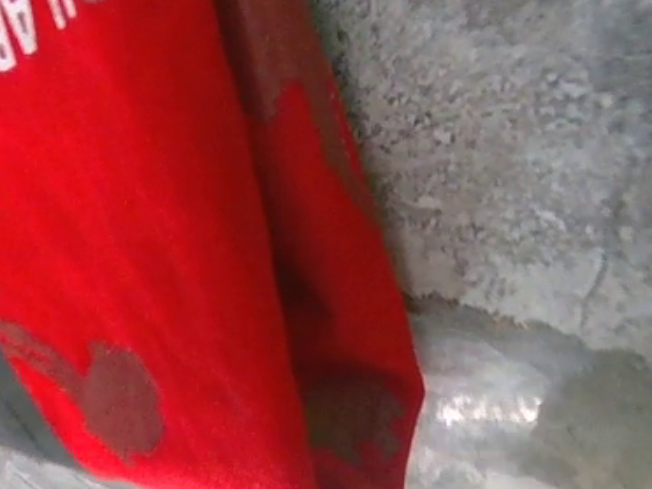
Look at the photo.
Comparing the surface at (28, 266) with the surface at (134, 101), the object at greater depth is the surface at (28, 266).
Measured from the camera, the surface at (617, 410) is 9.1 centimeters away.
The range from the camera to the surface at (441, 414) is 10.7 centimeters.
